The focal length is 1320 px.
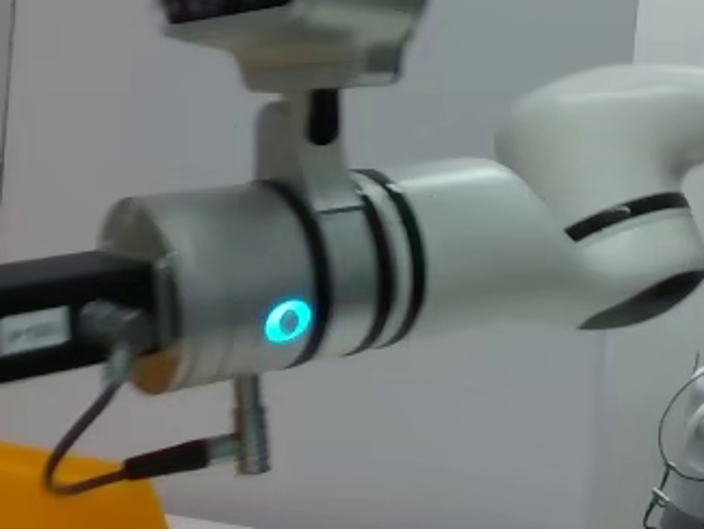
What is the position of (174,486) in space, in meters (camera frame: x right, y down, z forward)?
(-0.118, 0.148, 0.890)

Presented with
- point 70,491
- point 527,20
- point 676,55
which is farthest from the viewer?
point 676,55

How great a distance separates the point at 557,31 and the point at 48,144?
345 millimetres

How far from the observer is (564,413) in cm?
83.4

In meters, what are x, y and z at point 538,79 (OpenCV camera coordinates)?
(0.116, -0.116, 0.818)

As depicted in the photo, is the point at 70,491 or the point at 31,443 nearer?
the point at 70,491

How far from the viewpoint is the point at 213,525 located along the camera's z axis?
847 mm

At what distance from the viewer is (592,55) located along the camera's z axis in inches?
31.91

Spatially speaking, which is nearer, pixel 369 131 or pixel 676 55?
pixel 369 131

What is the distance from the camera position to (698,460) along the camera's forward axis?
2.031 meters

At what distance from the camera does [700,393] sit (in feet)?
6.703

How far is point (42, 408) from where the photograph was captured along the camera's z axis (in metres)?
0.907

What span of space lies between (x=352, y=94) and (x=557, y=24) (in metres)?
0.137

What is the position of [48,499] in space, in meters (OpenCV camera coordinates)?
(-0.111, 0.086, 0.489)

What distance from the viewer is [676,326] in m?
2.590

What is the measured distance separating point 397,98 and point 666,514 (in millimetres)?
1470

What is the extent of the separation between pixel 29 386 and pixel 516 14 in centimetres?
41.1

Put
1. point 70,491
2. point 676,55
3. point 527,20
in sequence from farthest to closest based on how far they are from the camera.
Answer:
1. point 676,55
2. point 527,20
3. point 70,491

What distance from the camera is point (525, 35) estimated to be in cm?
81.7

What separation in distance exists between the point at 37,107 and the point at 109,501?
462 millimetres

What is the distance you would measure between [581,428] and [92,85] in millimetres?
389

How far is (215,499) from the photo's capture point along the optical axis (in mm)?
887
